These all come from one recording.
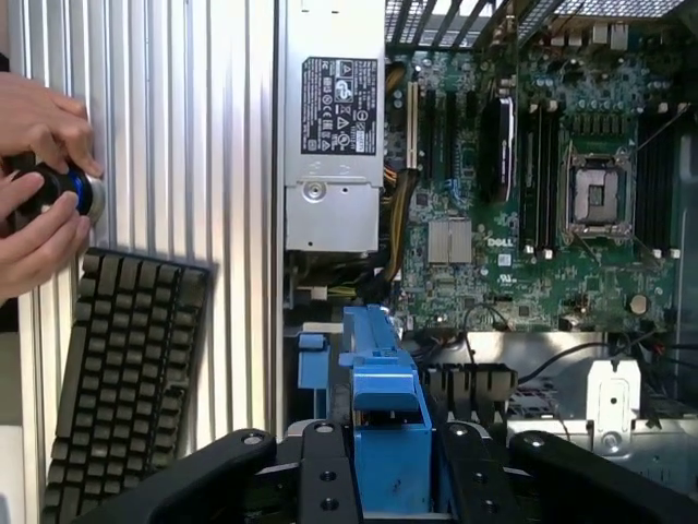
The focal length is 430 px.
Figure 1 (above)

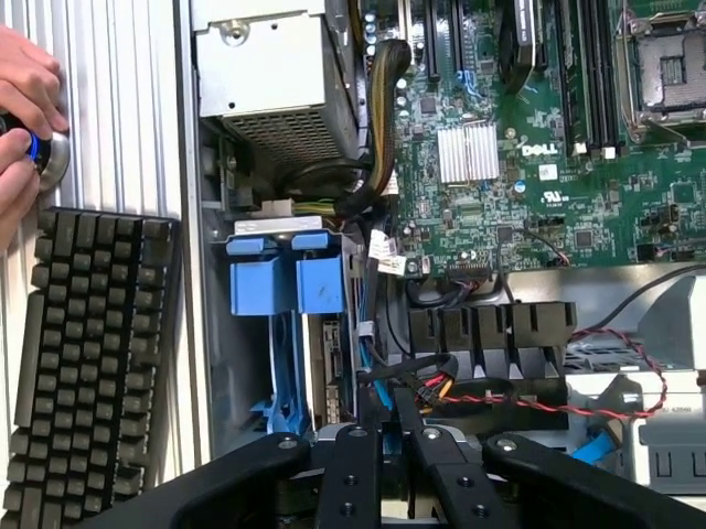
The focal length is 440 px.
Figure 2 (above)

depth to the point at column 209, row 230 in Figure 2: 21.7 centimeters
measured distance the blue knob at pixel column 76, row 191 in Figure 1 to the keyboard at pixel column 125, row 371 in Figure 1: 18.4 centimeters
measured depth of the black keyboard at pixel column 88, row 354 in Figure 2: 36.3 centimeters
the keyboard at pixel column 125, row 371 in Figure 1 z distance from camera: 42.6 centimeters
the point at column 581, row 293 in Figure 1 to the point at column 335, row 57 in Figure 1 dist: 34.6 centimeters
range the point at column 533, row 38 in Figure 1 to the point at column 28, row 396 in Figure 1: 64.4 centimeters
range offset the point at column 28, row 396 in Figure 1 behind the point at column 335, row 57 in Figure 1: 17.3 centimeters
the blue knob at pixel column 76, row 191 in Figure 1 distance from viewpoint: 41.7 centimeters
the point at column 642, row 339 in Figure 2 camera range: 29.2 centimeters
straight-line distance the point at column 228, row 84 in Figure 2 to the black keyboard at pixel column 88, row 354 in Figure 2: 27.5 centimeters
